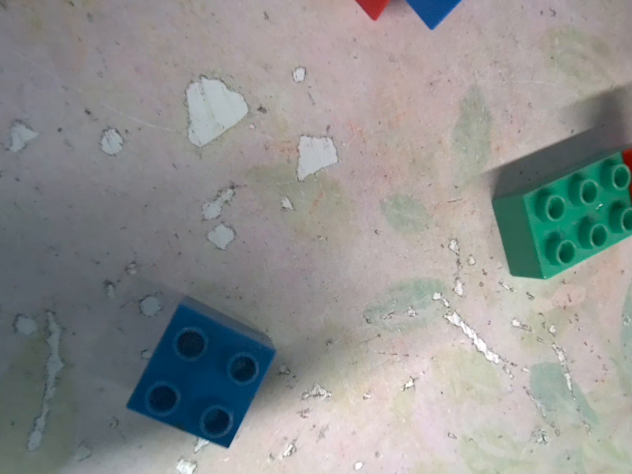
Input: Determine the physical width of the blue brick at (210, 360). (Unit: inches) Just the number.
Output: 1.2
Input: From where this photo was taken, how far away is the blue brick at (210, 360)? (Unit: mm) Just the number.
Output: 118
